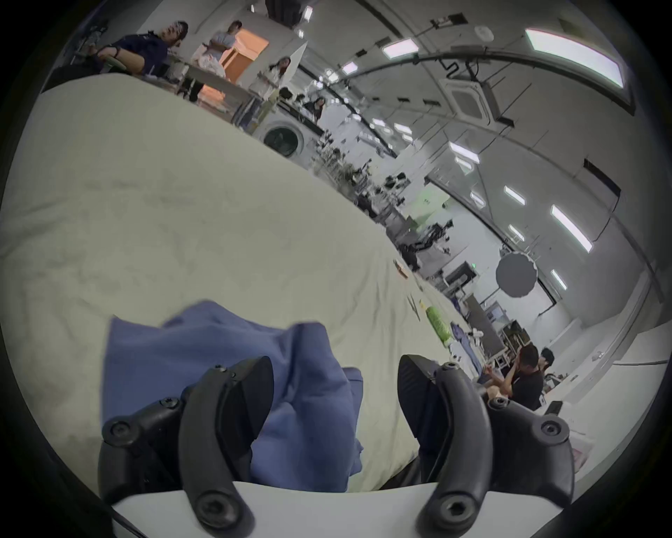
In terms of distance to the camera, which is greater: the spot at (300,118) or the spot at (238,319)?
the spot at (300,118)
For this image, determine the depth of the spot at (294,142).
1752 millimeters
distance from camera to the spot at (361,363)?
297 millimeters
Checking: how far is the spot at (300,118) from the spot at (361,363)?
2071 millimeters
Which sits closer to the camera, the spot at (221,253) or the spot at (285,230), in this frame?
the spot at (221,253)
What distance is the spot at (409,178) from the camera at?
6746 millimeters
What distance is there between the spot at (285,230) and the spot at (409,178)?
7756 millimeters
